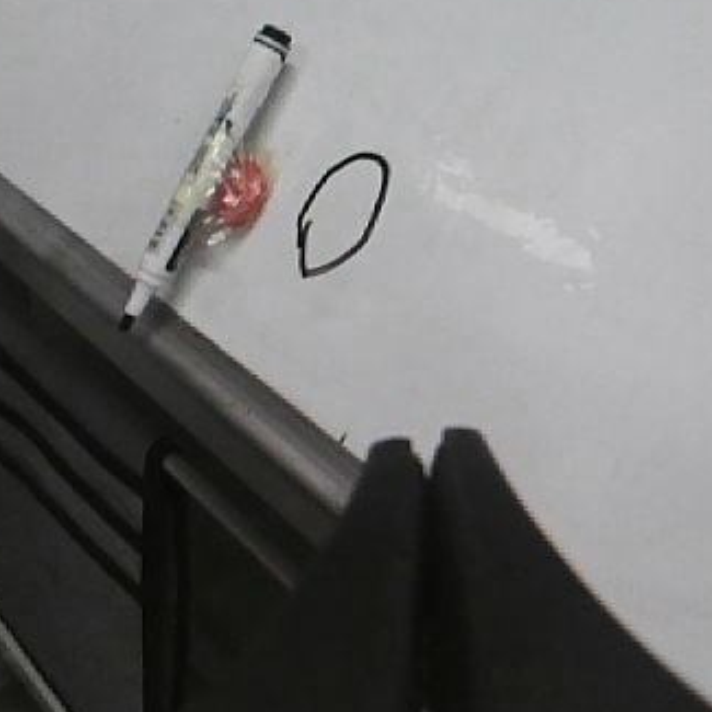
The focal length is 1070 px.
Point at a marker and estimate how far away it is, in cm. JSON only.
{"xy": [270, 49], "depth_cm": 44.2}
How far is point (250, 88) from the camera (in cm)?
44.0
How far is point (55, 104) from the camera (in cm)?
54.5
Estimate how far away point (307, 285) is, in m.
0.42
